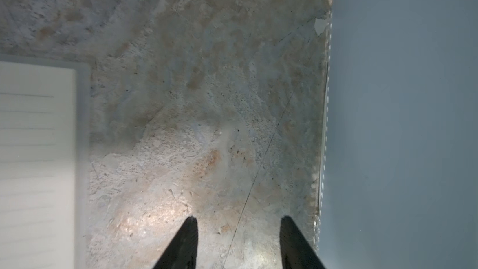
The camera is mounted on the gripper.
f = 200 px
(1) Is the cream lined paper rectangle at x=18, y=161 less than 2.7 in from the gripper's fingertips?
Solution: no
